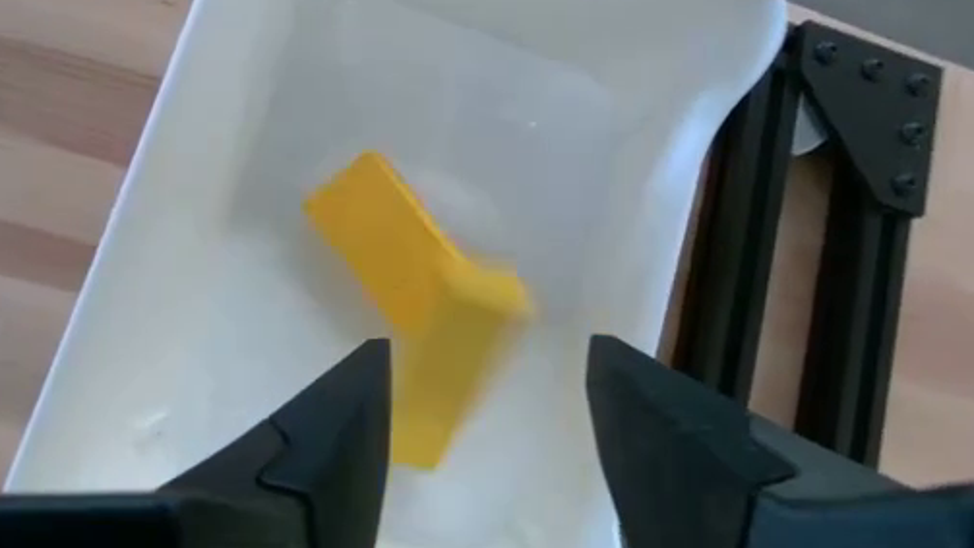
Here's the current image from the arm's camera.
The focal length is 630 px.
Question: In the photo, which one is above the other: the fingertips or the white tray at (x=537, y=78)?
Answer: The white tray at (x=537, y=78) appears above the fingertips in the photo.

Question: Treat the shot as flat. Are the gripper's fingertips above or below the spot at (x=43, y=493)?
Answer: The gripper's fingertips appear above the spot at (x=43, y=493) in the shot.

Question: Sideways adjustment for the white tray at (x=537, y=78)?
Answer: That's 1.1 inches to the right.

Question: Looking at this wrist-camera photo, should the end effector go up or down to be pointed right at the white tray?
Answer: Shift up, then it points at the white tray.

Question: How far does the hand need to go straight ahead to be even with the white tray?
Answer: Roughly 5.9 inches ahead of the tips.

